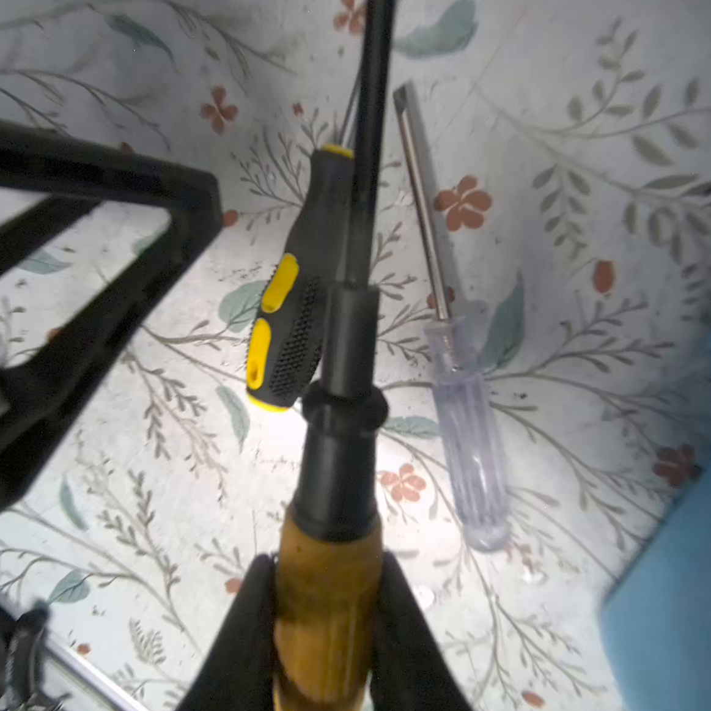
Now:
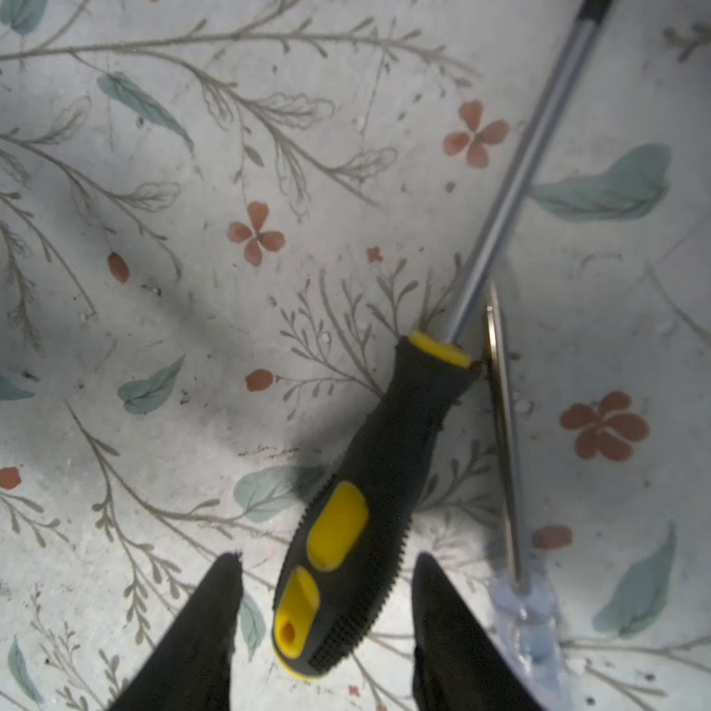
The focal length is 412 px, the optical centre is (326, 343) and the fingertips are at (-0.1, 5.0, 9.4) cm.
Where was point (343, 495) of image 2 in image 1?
[284, 263]
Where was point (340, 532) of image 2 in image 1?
[282, 286]
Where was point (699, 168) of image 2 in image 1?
[493, 9]
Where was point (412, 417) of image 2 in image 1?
[324, 202]
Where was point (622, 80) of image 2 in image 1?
out of view
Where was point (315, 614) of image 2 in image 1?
[268, 347]
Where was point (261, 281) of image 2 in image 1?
[224, 143]
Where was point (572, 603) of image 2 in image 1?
[462, 347]
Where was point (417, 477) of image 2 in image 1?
[329, 239]
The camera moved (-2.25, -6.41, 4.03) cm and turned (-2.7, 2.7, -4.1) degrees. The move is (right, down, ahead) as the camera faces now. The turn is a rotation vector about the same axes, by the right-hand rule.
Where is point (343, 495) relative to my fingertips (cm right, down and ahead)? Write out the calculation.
Match in image 1: (284, 263)
Lens distortion: small
Without the rotation = (284, 263) rotated by (2.7, -2.7, 4.1) degrees = (270, 239)
Disparity in y = 239 - 495 = -256 px
Pixels from centre = 239 - 343 = -104 px
Depth = (focal length * move down - pixels from centre * move ahead) / disparity = (412 * (-6.41) - (-104) * 4.03) / (-256) = (-2640.92 - (-419.12)) / (-256) = -2221.8 / (-256) = 8.7 cm
Right of the camera: about 0.4 cm
Down from the camera: about 3.0 cm
From the fingertips = (right, down, depth) - fingertips = (0.4, 3.0, 8.7) - (-0.1, 5.0, 9.4) = (0.5, -2.0, -0.7) cm
Between the fingers? no
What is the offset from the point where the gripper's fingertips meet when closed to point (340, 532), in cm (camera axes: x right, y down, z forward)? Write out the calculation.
Match in image 1: (282, 286)
Lens distortion: small
Without the rotation = (282, 286) rotated by (2.7, -2.7, 4.1) degrees = (267, 262)
Disparity in y = 262 - 532 = -270 px
Pixels from centre = 262 - 343 = -81 px
Depth = (focal length * move down - pixels from centre * move ahead) / disparity = (412 * (-6.41) - (-81) * 4.03) / (-270) = (-2640.92 - (-326.43)) / (-270) = -2314.49 / (-270) = 8.6 cm
Right of the camera: about 0.3 cm
Down from the camera: about 3.7 cm
From the fingertips = (right, down, depth) - fingertips = (0.3, 3.7, 8.6) - (-0.1, 5.0, 9.4) = (0.4, -1.3, -0.8) cm
Between the fingers? maybe
